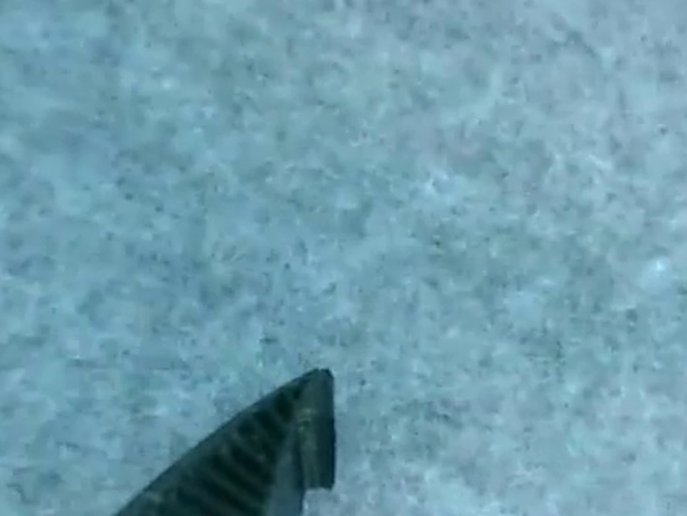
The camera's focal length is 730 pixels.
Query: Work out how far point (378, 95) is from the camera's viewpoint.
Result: Approx. 12.5 cm.
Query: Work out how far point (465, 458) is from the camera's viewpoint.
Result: Approx. 12.6 cm.
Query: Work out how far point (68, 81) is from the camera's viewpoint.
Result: Approx. 12.5 cm.
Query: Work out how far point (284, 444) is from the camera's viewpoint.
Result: Approx. 10.7 cm.
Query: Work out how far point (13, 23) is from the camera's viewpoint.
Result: Approx. 12.4 cm.
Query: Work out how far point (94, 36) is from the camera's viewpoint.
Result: Approx. 12.4 cm.
